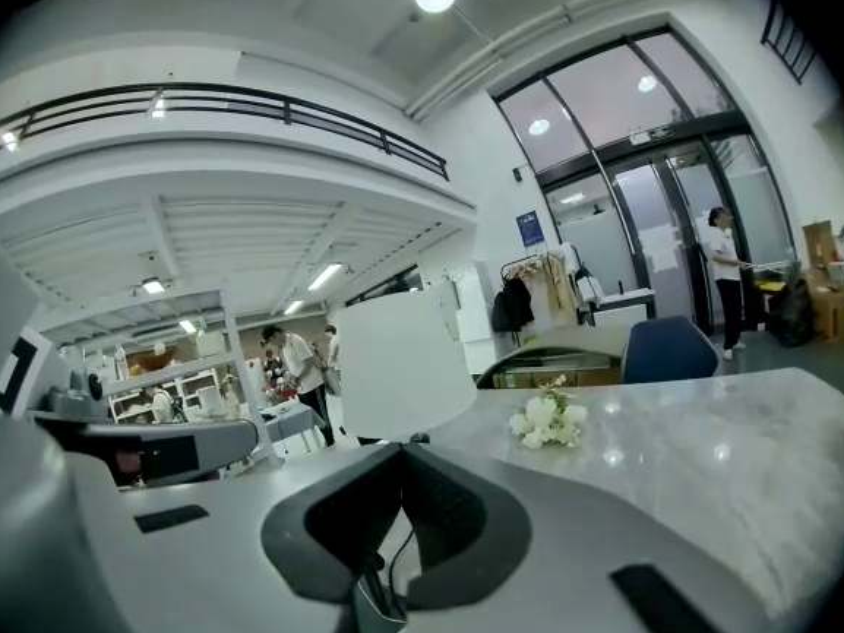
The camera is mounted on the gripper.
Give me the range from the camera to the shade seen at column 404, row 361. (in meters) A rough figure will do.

0.27 m or so.

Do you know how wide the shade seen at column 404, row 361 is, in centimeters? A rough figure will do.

About 17 cm, judging by the image.

